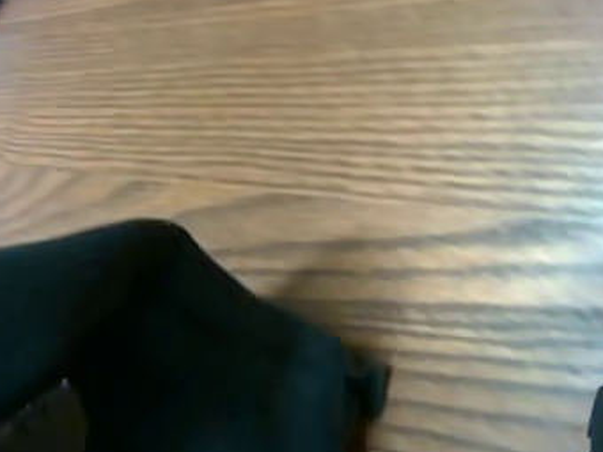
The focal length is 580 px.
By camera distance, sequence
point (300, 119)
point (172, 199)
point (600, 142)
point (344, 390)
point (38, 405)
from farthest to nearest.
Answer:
point (172, 199) → point (300, 119) → point (344, 390) → point (600, 142) → point (38, 405)

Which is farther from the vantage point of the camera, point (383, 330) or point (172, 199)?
point (172, 199)

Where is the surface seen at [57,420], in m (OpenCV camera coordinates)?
(-0.037, 0.030, 0.091)

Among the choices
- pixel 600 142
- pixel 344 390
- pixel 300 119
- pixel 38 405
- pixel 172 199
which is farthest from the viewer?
pixel 172 199

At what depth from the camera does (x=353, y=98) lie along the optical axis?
0.212m

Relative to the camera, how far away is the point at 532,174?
0.171 meters

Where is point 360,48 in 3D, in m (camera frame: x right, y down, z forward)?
(0.023, -0.067, 0.213)

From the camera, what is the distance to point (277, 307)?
0.718 ft

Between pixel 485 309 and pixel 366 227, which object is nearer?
pixel 485 309

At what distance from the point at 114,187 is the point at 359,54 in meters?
0.141

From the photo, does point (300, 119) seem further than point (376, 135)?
Yes

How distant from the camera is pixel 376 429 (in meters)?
0.189

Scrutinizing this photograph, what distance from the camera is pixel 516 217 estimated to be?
0.564 ft

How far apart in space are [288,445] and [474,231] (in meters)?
0.088

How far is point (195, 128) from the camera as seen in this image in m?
0.258

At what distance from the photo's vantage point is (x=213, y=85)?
0.838ft

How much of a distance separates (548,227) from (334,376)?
82 mm

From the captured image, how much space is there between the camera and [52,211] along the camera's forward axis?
12.25 inches

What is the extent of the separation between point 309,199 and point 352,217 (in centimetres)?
2.0

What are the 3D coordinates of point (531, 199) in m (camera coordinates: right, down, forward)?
(0.070, -0.008, 0.170)

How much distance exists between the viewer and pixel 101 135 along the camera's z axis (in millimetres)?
296

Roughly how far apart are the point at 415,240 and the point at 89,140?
0.625 ft
